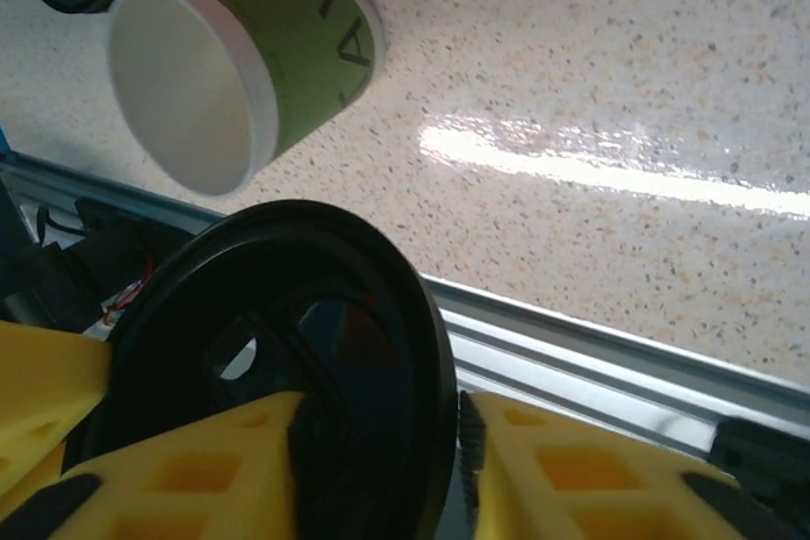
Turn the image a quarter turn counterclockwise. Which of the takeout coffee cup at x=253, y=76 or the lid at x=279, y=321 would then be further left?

the takeout coffee cup

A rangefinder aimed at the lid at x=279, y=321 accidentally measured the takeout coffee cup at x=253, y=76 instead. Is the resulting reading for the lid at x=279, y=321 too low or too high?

too high

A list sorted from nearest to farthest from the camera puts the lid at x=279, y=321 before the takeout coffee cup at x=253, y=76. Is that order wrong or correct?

correct

